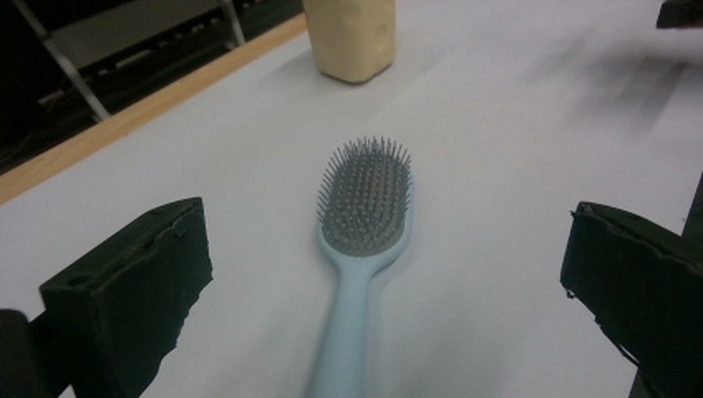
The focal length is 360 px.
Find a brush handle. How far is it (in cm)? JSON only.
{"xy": [337, 382], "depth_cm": 19.0}
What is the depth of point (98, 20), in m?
1.444
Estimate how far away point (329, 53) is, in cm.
41.8
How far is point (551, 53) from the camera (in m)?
0.435
